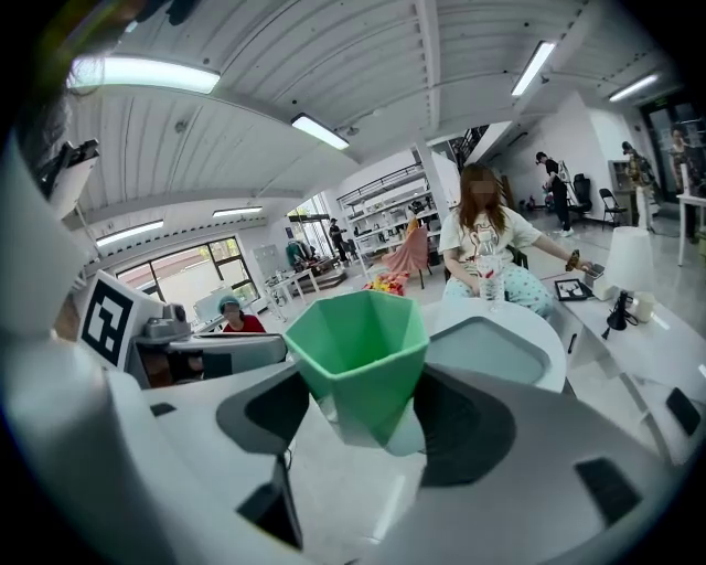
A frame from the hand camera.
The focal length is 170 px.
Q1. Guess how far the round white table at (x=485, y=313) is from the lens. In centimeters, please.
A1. The camera is 39.3 centimeters from the round white table at (x=485, y=313).

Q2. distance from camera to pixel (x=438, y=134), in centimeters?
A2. 261.7 centimeters.

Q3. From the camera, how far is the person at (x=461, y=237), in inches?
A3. Estimated at 32.8 inches.

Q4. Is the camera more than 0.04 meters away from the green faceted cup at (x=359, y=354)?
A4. yes

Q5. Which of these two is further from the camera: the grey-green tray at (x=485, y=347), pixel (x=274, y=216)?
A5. I think pixel (x=274, y=216).

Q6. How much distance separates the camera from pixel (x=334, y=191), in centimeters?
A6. Approximately 493.1 centimeters.

